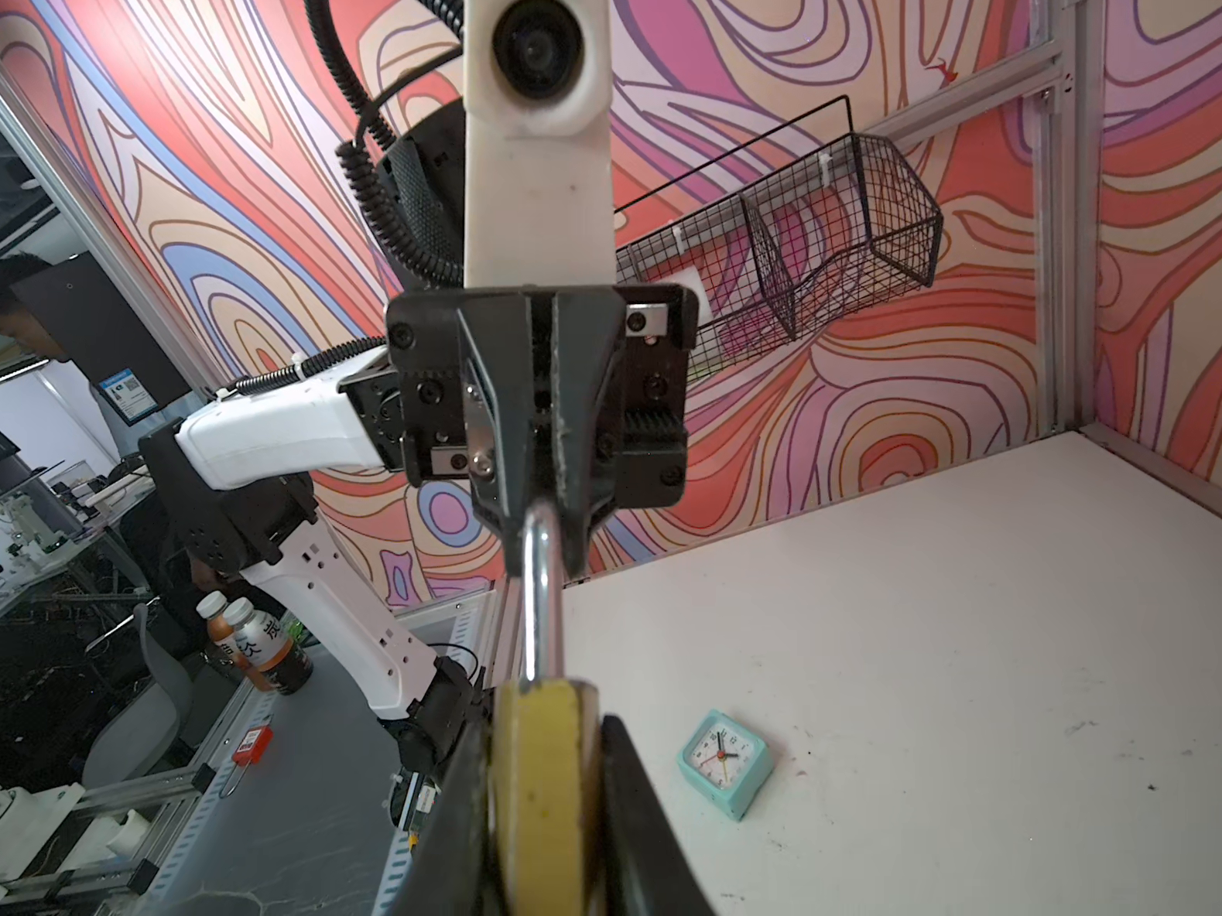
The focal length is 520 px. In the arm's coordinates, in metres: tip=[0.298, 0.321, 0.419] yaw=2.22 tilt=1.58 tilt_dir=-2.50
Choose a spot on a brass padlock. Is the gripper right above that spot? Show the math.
Brass padlock: pixel (539, 791)
Spot straight below the gripper: below the picture
Error right in the picture ~ 0.008 m
Error up in the picture ~ -0.020 m (measured in the arm's xy plane; from this camera angle, the point appears above the landing spot)
Picture right, in the arm's axes = (cos(yaw), sin(yaw)) = (cos(2.22), sin(2.22)) = (-0.605, 0.797)
Picture up, in the arm's axes = (-sin(yaw), cos(yaw)) = (-0.797, -0.605)
Move = error right * picture right + error up * picture up = 0.008 * (-0.605, 0.797) + (-0.020) * (-0.797, -0.605) = (0.011, 0.018) m
New position = tip + move = (0.298, 0.321) + (0.011, 0.018) = (0.309, 0.339) m
Distance to move = sqrt(0.011**2 + 0.018**2) = 0.021 m
Lined up (within 0.02 m)? 0.021 >= 0.02, so no
